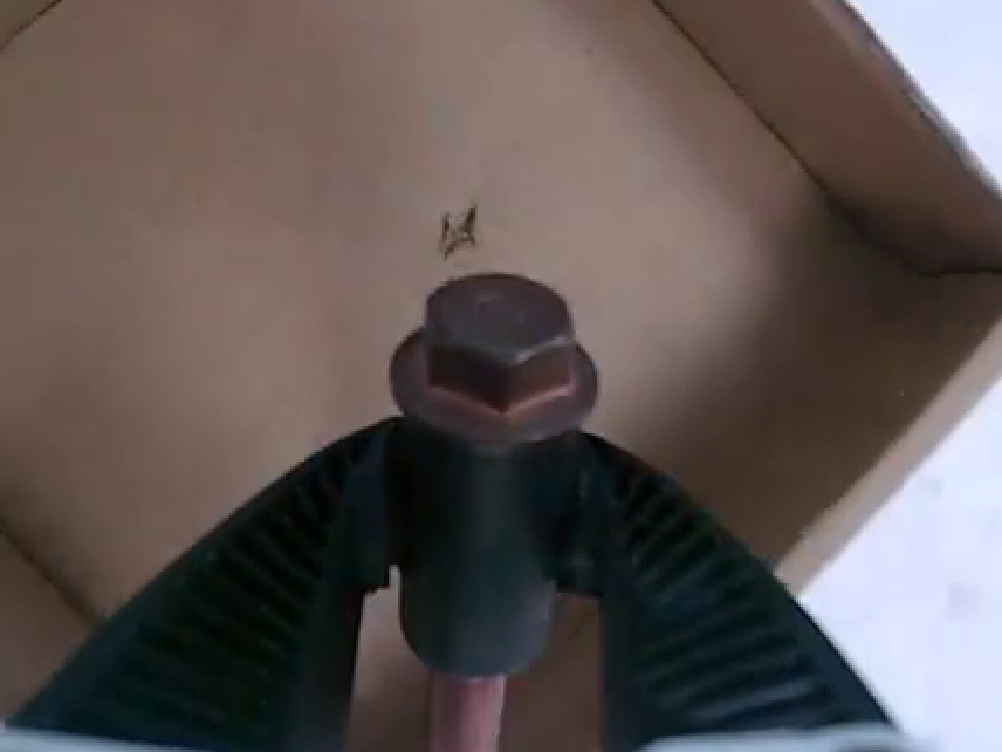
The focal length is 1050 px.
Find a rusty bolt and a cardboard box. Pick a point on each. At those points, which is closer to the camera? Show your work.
Rusty bolt: pixel (492, 357), depth ≈ 9.9 cm
Cardboard box: pixel (214, 169), depth ≈ 19.7 cm
Depths: 9.9 < 19.7
Closer to the camera: rusty bolt
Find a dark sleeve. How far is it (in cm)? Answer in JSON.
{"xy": [474, 577], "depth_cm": 11.4}
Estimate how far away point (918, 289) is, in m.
0.204
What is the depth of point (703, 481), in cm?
19.7
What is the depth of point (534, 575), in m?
0.116
